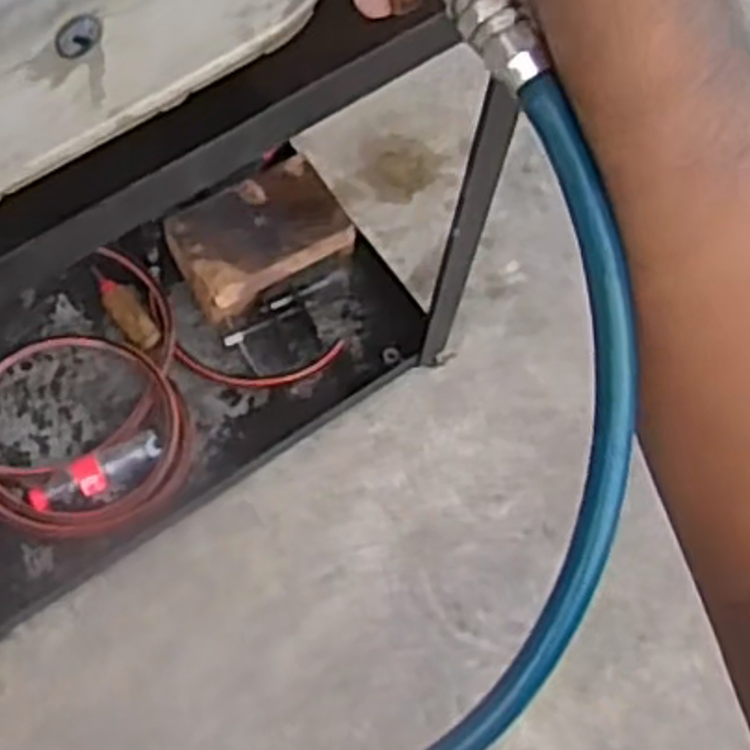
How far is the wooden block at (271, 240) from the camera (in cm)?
158.4
